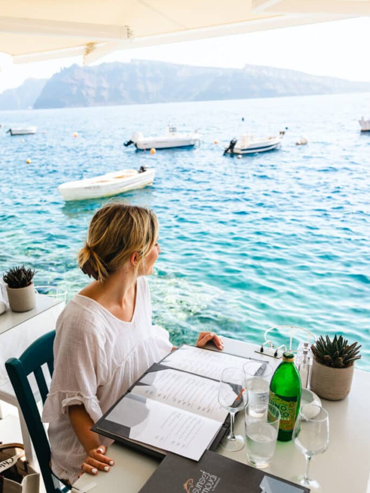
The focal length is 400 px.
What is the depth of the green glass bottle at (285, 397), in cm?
90.7
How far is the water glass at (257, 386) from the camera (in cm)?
96.0
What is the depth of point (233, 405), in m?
0.96
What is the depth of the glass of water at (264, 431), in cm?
84.2
